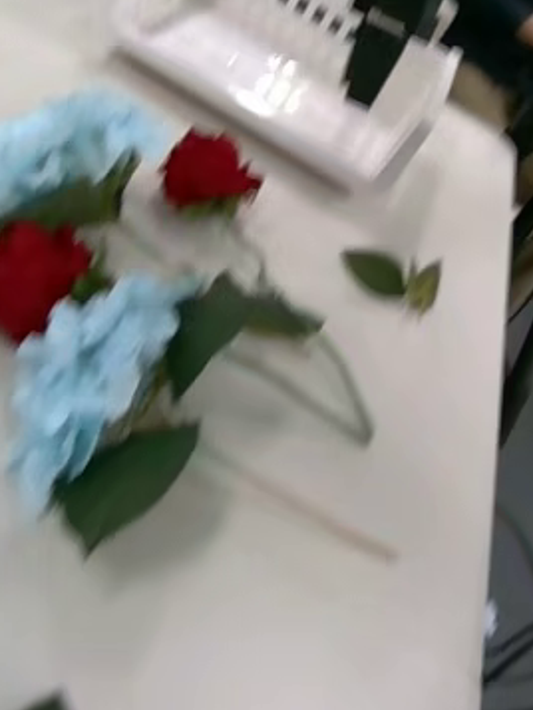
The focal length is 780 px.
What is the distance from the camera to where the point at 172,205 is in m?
0.70

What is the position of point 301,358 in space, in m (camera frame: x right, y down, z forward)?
(0.029, 0.002, 0.641)

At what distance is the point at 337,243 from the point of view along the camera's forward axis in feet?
2.54

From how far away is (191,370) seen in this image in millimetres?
468

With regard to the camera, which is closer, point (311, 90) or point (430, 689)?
point (430, 689)

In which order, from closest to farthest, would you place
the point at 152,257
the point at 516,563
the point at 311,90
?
1. the point at 152,257
2. the point at 311,90
3. the point at 516,563

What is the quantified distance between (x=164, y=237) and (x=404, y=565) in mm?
330

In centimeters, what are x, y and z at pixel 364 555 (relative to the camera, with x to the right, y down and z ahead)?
(6.7, 13.6, 54.0)

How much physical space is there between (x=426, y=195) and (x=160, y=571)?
0.61 m

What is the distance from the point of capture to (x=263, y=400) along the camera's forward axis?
0.59 metres

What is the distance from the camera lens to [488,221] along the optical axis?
37.55 inches

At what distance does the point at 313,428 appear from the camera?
1.955 feet

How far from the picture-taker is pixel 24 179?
540 millimetres

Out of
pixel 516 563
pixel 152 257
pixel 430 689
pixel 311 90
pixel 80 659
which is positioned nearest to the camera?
pixel 80 659

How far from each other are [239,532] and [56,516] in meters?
0.12

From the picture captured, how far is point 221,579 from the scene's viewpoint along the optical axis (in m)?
0.48

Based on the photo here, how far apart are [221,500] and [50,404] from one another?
137mm

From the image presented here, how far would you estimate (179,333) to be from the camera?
0.48 metres

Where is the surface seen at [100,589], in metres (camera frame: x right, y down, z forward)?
(-0.092, 0.130, 0.445)

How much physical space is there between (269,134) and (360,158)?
139 mm

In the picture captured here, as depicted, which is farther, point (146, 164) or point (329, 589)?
point (146, 164)

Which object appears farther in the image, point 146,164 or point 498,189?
point 498,189

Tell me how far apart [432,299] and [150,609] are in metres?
0.44
